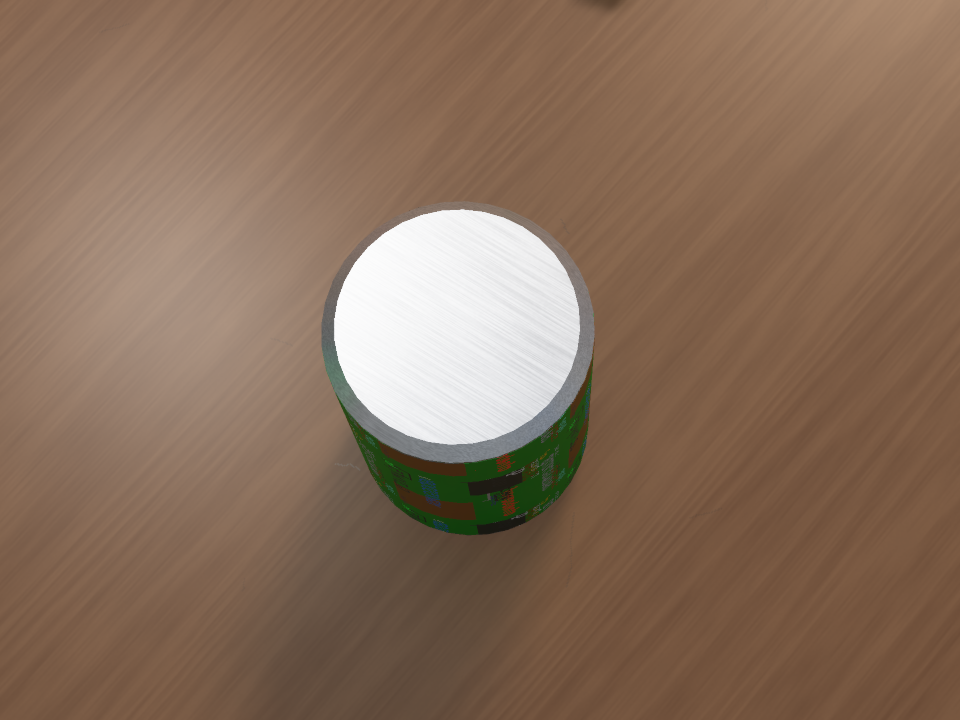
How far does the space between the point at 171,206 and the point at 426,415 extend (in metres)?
0.18

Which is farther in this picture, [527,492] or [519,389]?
[527,492]

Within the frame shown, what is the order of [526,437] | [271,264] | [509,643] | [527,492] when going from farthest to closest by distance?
[271,264] → [509,643] → [527,492] → [526,437]

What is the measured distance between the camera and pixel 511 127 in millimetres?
617

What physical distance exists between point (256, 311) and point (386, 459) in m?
0.12

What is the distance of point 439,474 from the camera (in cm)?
49.1

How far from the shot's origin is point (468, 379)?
0.48m

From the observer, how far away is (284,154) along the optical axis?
617 mm

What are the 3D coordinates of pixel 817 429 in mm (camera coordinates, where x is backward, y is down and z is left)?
(-583, 23, -109)

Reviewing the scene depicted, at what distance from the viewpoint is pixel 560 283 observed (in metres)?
0.48

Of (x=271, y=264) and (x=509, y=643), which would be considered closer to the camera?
(x=509, y=643)

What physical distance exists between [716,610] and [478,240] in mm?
156

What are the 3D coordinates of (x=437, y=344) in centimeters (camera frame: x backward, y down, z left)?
(-48.1, -0.4, 1.1)

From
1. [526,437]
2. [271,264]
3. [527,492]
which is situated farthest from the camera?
[271,264]

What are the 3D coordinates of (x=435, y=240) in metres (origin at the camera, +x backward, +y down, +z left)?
(-0.489, -0.032, 0.012)

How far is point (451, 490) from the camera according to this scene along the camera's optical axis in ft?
1.67

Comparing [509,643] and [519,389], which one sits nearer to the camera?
[519,389]

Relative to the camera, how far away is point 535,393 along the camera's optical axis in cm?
47.6

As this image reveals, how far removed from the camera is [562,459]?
0.53m

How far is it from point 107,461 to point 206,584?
0.05 m

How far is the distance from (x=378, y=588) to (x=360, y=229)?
0.12 meters

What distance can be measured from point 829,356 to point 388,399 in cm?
17.9

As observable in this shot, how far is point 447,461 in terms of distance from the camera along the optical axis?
18.72 inches
